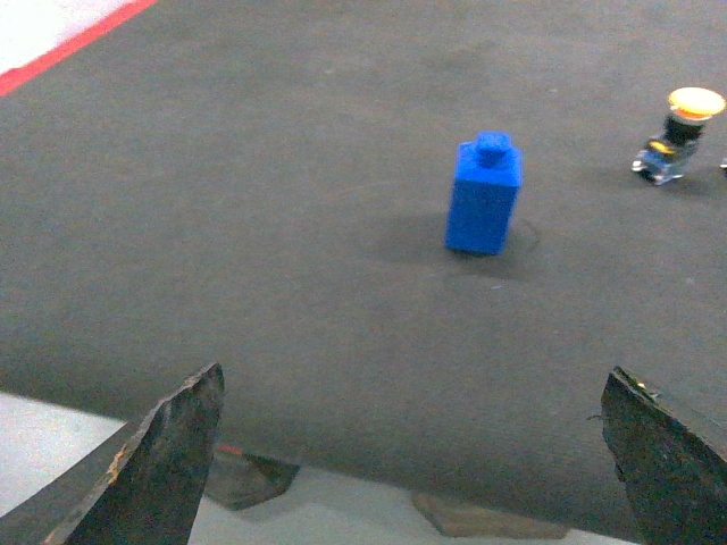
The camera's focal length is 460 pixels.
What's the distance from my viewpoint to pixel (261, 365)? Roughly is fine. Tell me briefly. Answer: 30cm, roughly.
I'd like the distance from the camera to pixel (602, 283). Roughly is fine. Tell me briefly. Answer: 34cm, roughly.
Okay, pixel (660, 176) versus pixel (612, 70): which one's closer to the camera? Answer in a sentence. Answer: The closer one is pixel (660, 176).
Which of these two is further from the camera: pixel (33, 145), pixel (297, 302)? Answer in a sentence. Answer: The farther one is pixel (33, 145).
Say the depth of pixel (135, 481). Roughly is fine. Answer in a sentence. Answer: I'd say 7cm.
